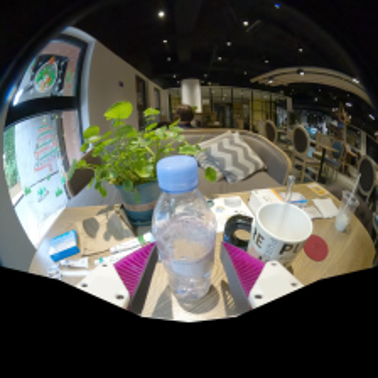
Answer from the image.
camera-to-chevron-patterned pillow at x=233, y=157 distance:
110.1 cm
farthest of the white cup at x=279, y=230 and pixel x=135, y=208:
pixel x=135, y=208
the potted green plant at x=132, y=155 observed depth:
28.8 cm
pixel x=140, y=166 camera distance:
28.0 cm
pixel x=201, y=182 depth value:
108.1 cm
